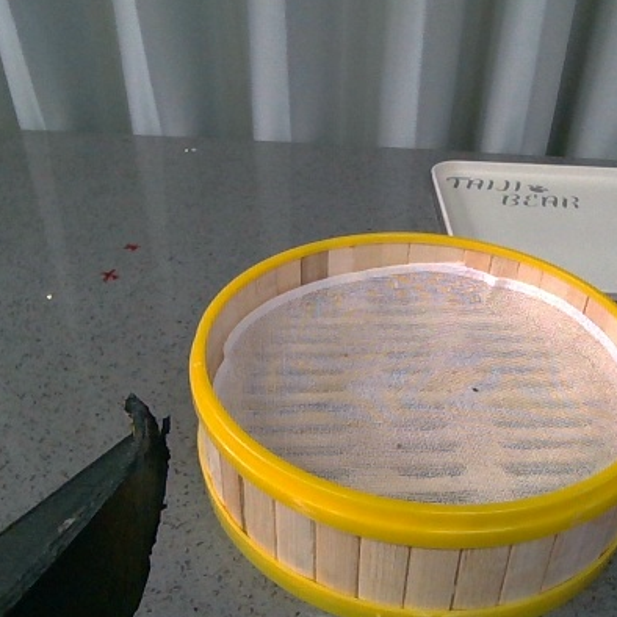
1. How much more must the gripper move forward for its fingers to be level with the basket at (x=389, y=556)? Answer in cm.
6.8
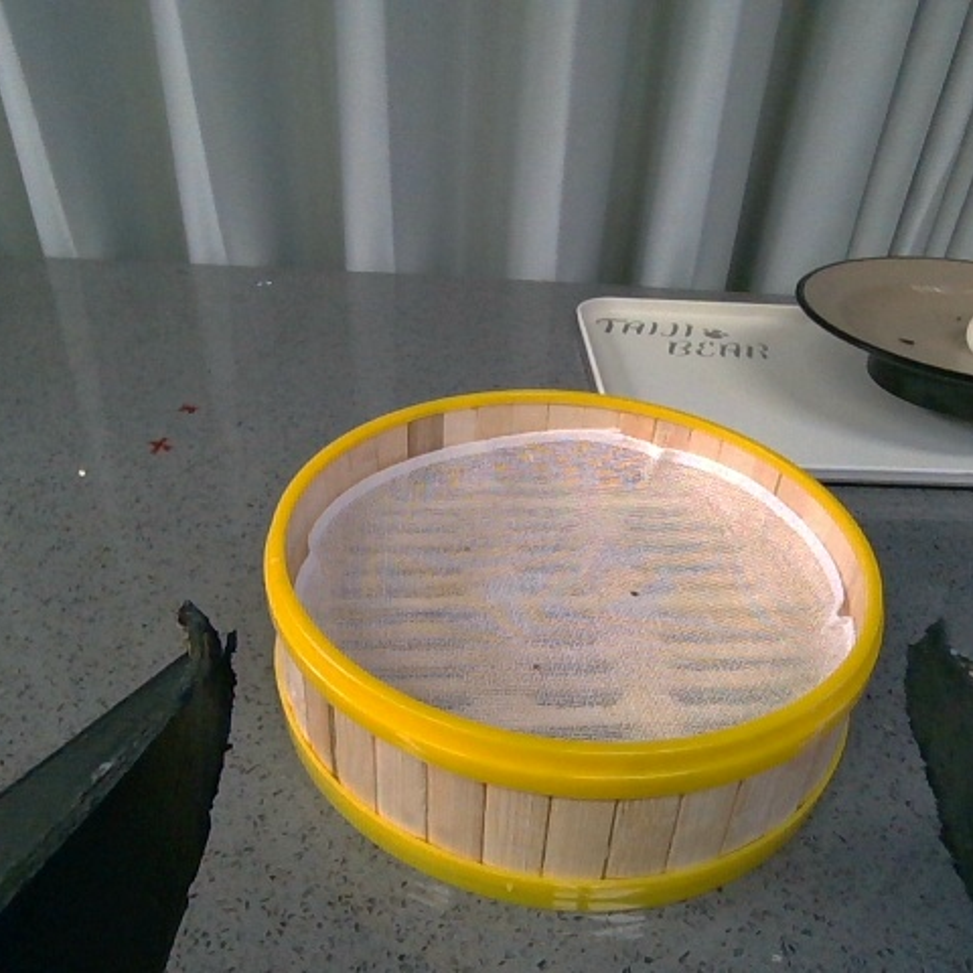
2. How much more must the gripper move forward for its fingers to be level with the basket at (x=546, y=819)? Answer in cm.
6.7
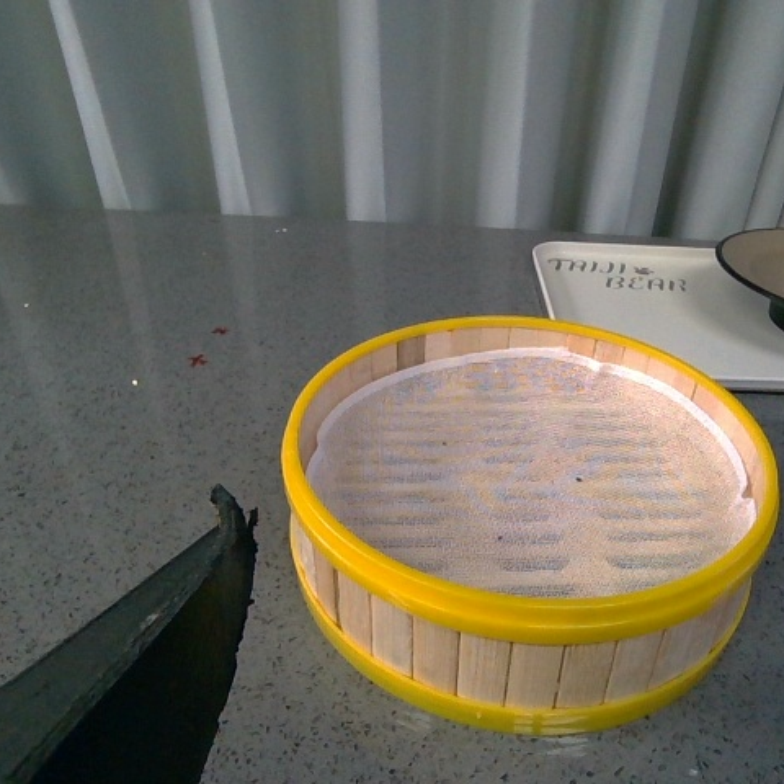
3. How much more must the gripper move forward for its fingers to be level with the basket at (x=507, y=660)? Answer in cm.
6.8
